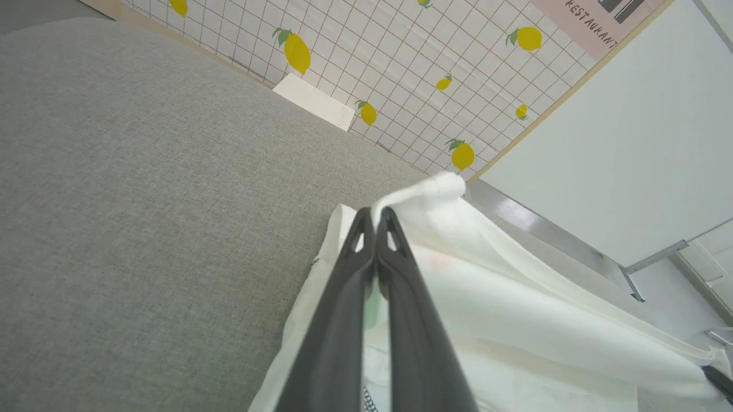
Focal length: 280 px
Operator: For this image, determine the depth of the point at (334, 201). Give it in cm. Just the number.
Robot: 27.8
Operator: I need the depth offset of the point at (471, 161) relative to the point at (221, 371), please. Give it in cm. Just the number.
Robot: 79.0
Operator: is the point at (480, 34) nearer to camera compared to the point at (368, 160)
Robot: No
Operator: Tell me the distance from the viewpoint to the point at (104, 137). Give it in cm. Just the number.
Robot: 20.6
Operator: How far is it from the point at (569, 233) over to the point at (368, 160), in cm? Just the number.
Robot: 143.7
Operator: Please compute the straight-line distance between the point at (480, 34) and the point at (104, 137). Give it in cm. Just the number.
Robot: 77.8
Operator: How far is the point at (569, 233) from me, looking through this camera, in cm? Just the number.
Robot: 136.1
